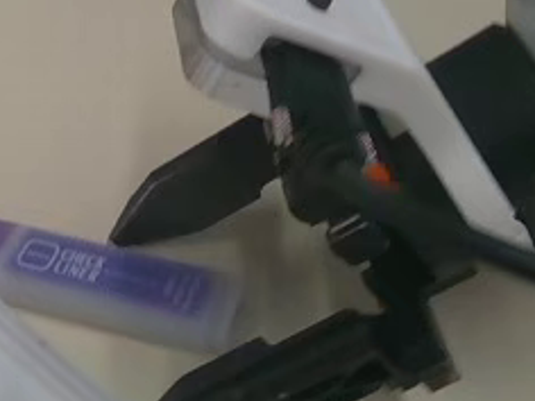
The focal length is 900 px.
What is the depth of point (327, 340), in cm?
21.3
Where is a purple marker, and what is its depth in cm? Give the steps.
Position in the image: (166, 302)
Opposite edges: (71, 320), (89, 243)
Apparent span = sqrt((89 - 71)^2 + (320 - 243)^2) = 79 px
Physical span ≈ 2.6 cm
Depth = focal length * physical span / apparent span = 900 * 2.6 / 79 = 29.6 cm
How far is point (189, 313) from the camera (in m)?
0.272
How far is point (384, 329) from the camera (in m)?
0.208
